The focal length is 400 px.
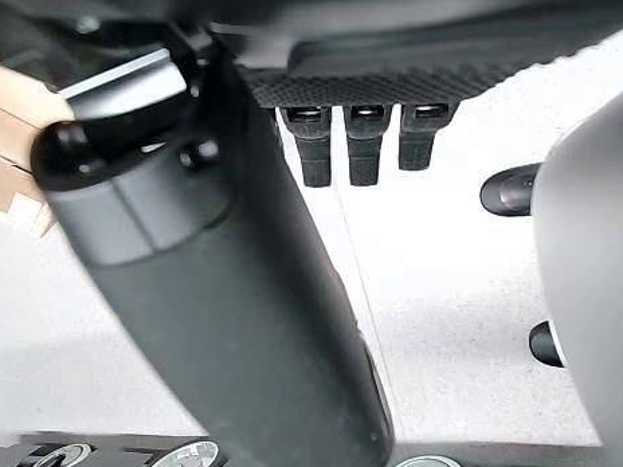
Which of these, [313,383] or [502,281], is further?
[502,281]

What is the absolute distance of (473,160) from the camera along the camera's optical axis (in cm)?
53.3

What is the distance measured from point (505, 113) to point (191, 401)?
1.783ft

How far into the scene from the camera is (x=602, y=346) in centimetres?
13.0

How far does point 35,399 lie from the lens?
3.836 feet

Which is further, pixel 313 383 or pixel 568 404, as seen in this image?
pixel 568 404

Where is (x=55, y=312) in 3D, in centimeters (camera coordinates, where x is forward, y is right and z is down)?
(103.7, -65.1, 19.8)

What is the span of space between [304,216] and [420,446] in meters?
0.684

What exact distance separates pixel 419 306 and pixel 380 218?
0.144 meters

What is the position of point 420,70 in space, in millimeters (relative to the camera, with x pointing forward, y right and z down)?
(74, 20, -30)

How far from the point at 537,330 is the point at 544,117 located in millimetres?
274

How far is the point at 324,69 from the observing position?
70 mm

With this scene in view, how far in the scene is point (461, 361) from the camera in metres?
0.590

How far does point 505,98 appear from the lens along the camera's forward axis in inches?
19.85

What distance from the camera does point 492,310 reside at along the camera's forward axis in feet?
1.830

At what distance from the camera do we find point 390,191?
1.930ft

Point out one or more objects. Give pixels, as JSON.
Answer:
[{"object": "pale speckled floor", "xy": [62, 333]}]

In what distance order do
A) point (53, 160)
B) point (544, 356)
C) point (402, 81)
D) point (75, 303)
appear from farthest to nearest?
point (75, 303), point (544, 356), point (402, 81), point (53, 160)
